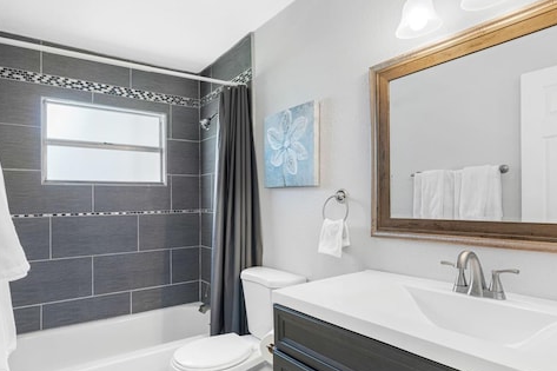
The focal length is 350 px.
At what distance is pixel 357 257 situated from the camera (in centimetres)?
168

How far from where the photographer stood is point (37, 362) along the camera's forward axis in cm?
222

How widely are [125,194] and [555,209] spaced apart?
8.48 feet

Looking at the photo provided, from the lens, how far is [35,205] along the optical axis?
7.65 ft

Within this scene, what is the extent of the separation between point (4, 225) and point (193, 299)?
6.73 feet

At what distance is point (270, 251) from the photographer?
223 cm

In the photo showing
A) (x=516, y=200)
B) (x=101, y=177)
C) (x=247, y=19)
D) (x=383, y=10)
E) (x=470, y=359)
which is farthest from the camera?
(x=101, y=177)

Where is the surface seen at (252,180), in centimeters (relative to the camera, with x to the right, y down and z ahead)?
(-18, -3, 234)

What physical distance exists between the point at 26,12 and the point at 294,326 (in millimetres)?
2385

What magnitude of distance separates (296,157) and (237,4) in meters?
0.96

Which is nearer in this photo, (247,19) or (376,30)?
(376,30)

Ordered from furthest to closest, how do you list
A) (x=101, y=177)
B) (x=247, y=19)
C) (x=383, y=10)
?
(x=101, y=177)
(x=247, y=19)
(x=383, y=10)

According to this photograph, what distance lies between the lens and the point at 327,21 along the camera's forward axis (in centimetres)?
187

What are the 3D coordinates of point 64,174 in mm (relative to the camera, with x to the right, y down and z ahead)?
(-1599, -78, 2485)

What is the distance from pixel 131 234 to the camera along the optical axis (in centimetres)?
270

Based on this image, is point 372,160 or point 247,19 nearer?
point 372,160

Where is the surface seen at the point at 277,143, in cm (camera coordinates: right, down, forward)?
(-1, -25, 214)

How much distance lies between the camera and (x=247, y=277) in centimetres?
206

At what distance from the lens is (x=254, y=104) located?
2.39m

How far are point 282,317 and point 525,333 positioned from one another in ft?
2.37

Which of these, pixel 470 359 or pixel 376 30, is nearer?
pixel 470 359

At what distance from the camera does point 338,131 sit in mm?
1815

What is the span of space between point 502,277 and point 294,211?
1061 mm
